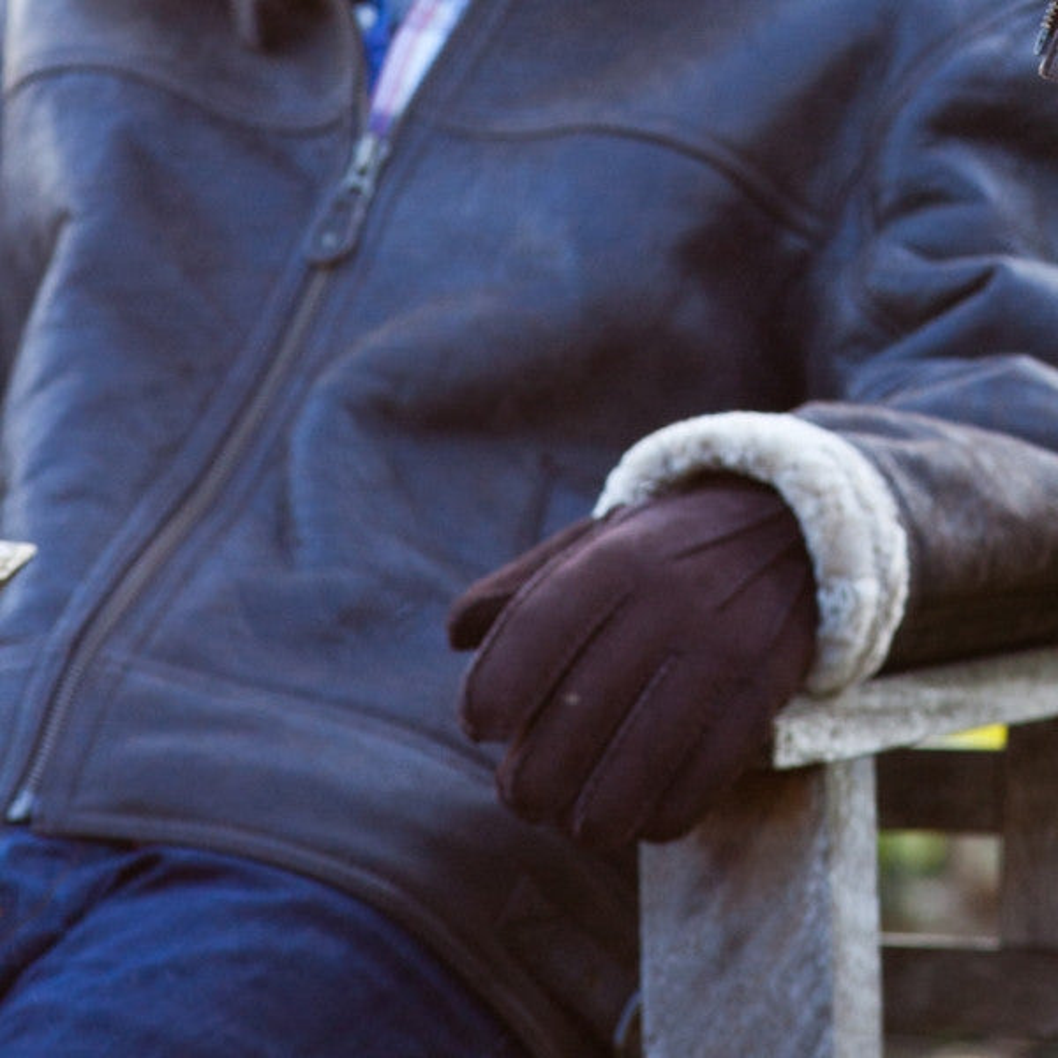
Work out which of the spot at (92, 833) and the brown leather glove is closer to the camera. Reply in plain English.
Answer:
The brown leather glove is closer to the camera.
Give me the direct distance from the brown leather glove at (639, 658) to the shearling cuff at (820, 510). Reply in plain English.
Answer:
Around 0.11 m, point to point.
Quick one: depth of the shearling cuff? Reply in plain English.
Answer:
I'd estimate 1.47 m.
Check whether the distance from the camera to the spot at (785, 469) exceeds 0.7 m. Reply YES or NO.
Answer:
YES
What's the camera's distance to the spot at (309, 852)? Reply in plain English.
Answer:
About 1.68 m.
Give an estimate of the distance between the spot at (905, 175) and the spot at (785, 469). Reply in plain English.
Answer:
Best guess: 0.40 m.
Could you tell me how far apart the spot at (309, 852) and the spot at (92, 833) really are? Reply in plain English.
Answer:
approx 0.11 m
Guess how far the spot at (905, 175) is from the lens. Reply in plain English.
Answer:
Its depth is about 1.84 m.
